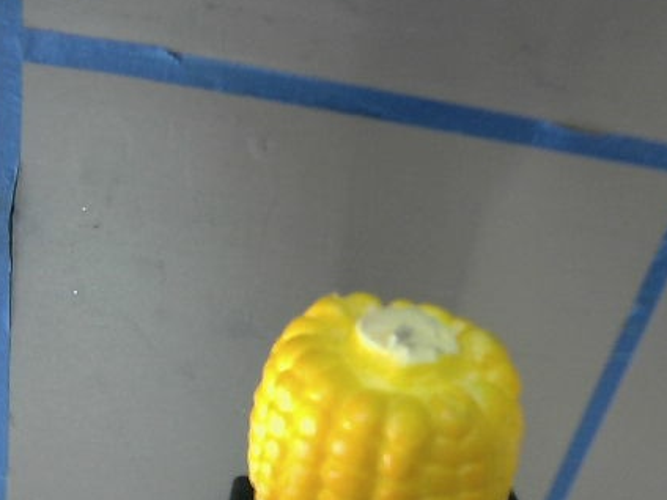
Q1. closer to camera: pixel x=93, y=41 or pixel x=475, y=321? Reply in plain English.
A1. In the depth comparison of pixel x=93, y=41 and pixel x=475, y=321, the closer one is pixel x=93, y=41.

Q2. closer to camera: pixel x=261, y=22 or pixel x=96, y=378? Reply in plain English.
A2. In the depth comparison of pixel x=261, y=22 and pixel x=96, y=378, the closer one is pixel x=261, y=22.

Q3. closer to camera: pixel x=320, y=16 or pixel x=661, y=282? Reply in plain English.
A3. In the depth comparison of pixel x=320, y=16 and pixel x=661, y=282, the closer one is pixel x=320, y=16.

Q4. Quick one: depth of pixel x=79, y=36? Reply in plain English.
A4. The camera's distance to pixel x=79, y=36 comes out to 21.7 cm.

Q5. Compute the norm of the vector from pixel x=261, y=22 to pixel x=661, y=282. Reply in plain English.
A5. A string stretched from pixel x=261, y=22 to pixel x=661, y=282 would measure 17.6 cm.

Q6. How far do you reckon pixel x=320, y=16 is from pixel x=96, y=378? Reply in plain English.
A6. Between pixel x=320, y=16 and pixel x=96, y=378, the distance is 15.5 cm.

